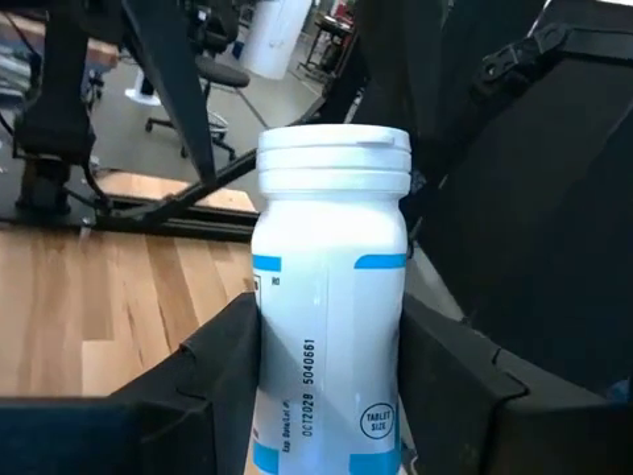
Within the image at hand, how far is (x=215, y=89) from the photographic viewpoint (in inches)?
170.20

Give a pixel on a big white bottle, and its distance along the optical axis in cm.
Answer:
(329, 292), 8.7 cm

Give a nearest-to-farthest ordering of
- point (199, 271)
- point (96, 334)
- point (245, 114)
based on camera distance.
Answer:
point (96, 334)
point (199, 271)
point (245, 114)

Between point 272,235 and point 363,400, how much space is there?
0.131 feet

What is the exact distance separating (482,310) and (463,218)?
1.855ft

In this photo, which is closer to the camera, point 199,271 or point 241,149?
point 199,271

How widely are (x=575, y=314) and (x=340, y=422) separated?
2.365m

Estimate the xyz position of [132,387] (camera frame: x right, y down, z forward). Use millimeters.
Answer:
(-27, 22, 60)

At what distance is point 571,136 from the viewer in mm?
2114

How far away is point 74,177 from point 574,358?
89.43 inches

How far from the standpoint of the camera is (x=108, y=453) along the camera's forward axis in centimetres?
3.4

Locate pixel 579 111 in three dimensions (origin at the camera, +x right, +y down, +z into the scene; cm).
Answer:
(124.2, -59.6, 208.2)

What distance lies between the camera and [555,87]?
7.171ft

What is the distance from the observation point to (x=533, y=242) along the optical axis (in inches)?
90.56

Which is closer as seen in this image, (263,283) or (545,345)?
(263,283)

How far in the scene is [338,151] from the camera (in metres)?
0.088

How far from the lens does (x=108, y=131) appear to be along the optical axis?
2729mm

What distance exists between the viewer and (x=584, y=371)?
6.693 feet
